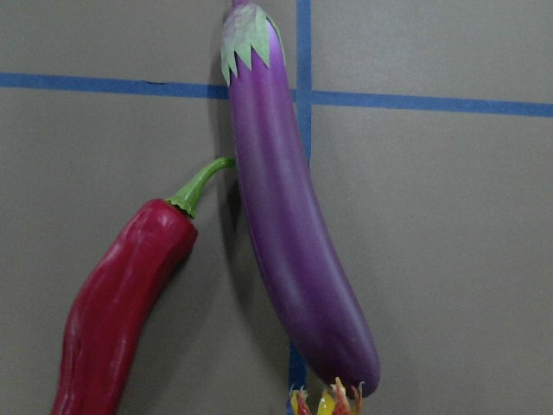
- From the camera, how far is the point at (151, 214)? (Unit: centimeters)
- I'd estimate 20.4 cm.
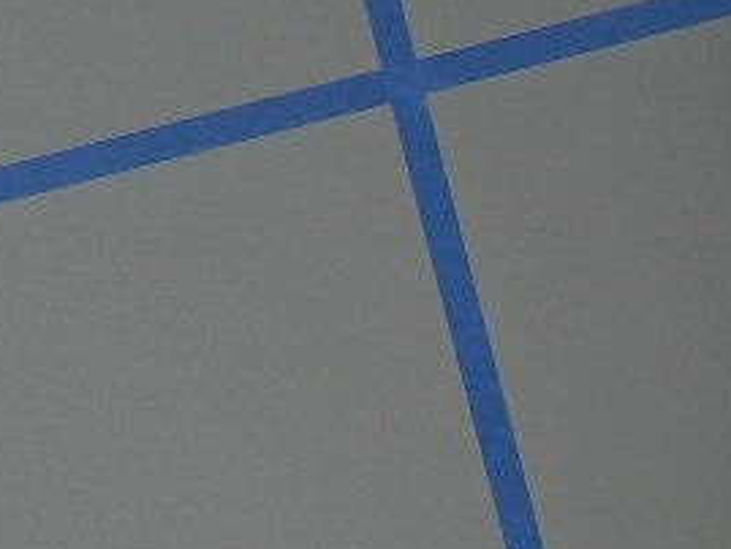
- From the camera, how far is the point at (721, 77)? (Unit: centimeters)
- I'd estimate 36.1 cm.
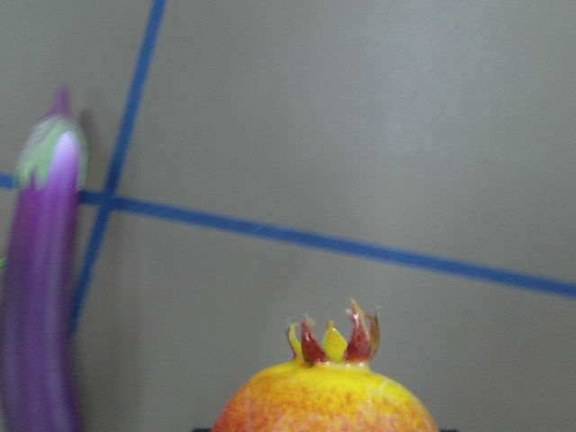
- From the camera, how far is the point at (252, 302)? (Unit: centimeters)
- I'd estimate 28.8 cm.
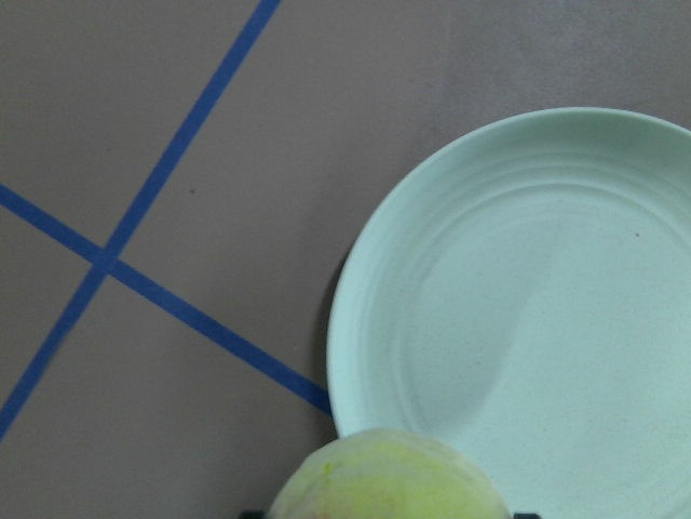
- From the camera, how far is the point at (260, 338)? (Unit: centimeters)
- I'd estimate 27.3 cm.
